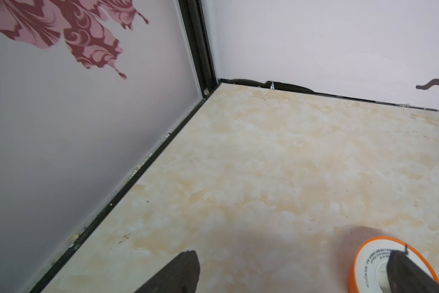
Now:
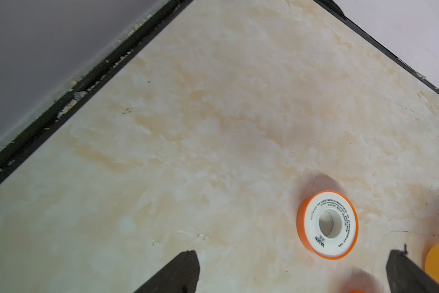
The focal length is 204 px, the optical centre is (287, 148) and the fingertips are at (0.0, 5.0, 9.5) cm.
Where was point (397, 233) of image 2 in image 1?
out of view
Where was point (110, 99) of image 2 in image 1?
[107, 232]
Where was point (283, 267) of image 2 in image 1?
out of view
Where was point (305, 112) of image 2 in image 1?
[310, 171]
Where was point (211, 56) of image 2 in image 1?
[206, 158]
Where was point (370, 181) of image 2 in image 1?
[416, 213]
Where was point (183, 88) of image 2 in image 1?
[182, 194]
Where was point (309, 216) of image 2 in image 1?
[363, 282]
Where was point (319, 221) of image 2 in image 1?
[379, 284]
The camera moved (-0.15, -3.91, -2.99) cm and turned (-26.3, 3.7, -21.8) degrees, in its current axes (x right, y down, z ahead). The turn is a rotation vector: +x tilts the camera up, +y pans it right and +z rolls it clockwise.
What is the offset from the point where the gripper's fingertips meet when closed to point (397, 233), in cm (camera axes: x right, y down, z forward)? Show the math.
Match in image 1: out of view, so can't triangulate
Depth ≈ 28.5 cm
Right of the camera ≈ 15.4 cm
Down from the camera ≈ 11.1 cm
Offset = (right, down, depth) − fingertips = (15.4, 11.1, 28.5) − (0.0, 5.0, 9.5) = (15.4, 6.1, 19.0) cm
If I closed now, would that point be between the fingertips? no
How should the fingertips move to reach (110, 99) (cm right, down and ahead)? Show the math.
Match in image 1: (107, 232)
Lens distortion: small, but non-square pixels can throw off triangulation
Depth ≈ 22.6 cm
Right of the camera ≈ -19.7 cm
Down from the camera ≈ -5.1 cm
Offset = (right, down, depth) − fingertips = (-19.7, -5.1, 22.6) − (0.0, 5.0, 9.5) = (-19.7, -10.1, 13.1) cm
If I closed now, would that point be between the fingertips? no
